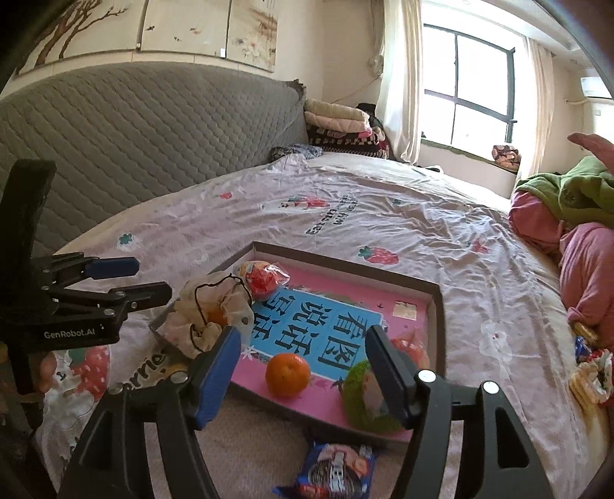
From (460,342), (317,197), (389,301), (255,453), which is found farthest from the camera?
(317,197)

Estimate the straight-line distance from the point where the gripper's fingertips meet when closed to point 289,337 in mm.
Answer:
131

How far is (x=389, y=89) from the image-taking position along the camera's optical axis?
1811mm

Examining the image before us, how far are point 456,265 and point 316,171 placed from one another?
667 mm

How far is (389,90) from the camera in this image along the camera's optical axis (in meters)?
1.823

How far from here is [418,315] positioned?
0.278 meters

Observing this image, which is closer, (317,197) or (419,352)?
(419,352)

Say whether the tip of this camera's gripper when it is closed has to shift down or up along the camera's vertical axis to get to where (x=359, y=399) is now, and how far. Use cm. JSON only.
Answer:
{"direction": "down", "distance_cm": 6.9}

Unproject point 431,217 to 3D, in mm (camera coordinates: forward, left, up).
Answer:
(556, -338, 139)

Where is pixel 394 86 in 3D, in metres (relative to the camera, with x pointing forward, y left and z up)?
(1.787, -0.939, 1.910)

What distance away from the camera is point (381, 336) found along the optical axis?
0.331ft

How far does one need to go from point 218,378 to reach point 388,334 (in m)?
0.222

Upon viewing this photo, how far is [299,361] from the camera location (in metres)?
0.192

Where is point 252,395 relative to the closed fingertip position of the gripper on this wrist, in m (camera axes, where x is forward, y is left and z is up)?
(0.039, 0.044, -0.067)

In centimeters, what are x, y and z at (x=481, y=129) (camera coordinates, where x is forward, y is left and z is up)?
(209.0, -239.3, 189.5)

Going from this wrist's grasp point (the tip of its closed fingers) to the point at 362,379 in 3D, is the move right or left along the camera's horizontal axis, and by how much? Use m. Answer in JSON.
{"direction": "right", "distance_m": 0.048}

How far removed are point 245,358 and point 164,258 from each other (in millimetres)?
263

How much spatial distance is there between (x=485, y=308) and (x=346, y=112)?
1764 mm

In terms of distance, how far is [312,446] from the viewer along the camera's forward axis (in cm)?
13.7

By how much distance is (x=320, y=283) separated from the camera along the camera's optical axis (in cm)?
33.8

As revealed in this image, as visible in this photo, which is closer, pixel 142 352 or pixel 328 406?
pixel 328 406

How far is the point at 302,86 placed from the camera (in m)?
1.453

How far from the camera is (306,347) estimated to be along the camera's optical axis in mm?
242

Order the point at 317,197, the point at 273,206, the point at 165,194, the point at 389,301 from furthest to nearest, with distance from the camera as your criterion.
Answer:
the point at 165,194
the point at 317,197
the point at 273,206
the point at 389,301

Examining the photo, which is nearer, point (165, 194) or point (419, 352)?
point (419, 352)

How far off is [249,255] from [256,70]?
1.638 metres

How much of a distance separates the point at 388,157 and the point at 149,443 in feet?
8.141
